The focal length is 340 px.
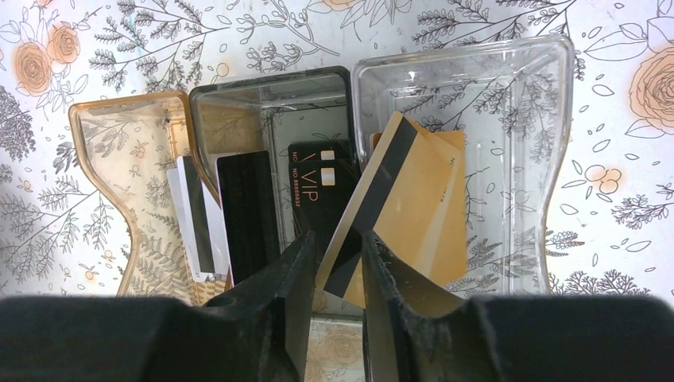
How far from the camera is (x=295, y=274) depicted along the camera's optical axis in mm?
94

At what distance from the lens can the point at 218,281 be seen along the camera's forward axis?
10.12 inches

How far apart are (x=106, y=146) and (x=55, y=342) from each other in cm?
28.7

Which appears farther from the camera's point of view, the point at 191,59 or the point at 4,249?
the point at 4,249

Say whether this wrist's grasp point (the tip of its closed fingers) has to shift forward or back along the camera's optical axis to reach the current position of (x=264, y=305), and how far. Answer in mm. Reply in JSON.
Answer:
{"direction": "back", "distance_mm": 79}

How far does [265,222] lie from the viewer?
0.222 meters

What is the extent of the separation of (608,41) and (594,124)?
1.58 inches

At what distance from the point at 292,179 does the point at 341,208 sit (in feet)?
0.119

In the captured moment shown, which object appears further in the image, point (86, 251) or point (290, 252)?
point (86, 251)

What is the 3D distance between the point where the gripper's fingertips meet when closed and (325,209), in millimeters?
62

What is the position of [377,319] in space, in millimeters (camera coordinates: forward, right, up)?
(81, 9, -29)

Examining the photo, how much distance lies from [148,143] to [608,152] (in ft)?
0.963

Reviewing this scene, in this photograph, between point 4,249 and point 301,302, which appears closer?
point 301,302

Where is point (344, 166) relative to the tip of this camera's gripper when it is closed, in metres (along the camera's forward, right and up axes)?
(0.054, 0.003, 0.035)

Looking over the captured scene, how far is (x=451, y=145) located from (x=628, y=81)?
0.294 ft

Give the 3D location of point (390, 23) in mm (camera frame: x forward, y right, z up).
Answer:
(194, 29, 97)

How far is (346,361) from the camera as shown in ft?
0.799

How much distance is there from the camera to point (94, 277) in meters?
0.297

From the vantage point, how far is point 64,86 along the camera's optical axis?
26.7 centimetres

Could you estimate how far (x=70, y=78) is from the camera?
0.263m

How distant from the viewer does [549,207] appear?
189mm

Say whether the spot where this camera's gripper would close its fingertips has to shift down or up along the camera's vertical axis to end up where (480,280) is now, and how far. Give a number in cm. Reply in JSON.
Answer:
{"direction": "down", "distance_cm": 3.3}

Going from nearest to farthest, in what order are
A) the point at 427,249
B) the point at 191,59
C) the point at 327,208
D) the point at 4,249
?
the point at 427,249, the point at 327,208, the point at 191,59, the point at 4,249

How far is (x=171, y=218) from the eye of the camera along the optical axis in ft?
0.860

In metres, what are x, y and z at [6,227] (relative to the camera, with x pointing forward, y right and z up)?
(0.317, -0.310, -0.030)

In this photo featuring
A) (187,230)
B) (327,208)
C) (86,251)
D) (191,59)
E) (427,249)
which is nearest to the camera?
(427,249)

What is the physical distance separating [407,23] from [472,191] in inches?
4.01
